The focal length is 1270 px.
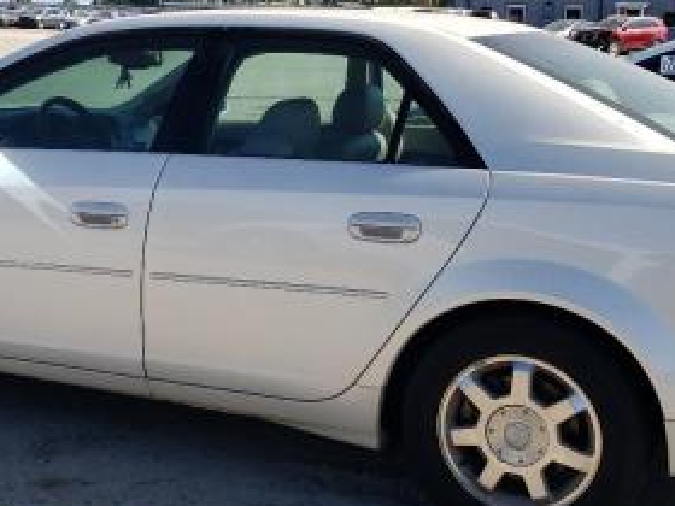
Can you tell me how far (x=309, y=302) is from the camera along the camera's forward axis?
3962 millimetres

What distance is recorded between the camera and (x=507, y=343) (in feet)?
12.2

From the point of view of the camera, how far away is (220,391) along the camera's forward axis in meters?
4.20

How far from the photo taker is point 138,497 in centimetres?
415

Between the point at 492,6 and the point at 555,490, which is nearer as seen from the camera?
the point at 555,490

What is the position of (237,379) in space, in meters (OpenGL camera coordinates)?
(-0.33, -0.41, -4.16)

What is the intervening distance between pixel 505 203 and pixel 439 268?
0.88ft

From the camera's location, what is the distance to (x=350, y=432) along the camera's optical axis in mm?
4050

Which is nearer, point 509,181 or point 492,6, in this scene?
point 509,181

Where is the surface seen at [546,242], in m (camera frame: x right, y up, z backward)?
(0.60, 0.03, -3.67)

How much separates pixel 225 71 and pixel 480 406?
1.45 metres

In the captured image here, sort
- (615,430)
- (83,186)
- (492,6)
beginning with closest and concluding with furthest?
1. (615,430)
2. (83,186)
3. (492,6)

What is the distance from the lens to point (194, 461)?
447 cm

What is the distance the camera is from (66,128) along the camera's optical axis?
454cm

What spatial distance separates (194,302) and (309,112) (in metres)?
0.73

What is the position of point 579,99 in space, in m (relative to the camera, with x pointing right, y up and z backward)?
(0.73, 0.46, -3.90)

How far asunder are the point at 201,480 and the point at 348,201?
3.69 feet

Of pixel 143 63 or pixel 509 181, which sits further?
pixel 143 63

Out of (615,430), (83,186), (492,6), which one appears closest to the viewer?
(615,430)

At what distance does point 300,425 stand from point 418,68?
3.97 feet

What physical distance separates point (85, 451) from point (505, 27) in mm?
2105

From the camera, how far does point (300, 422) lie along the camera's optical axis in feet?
13.6

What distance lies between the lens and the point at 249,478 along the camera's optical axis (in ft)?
14.2
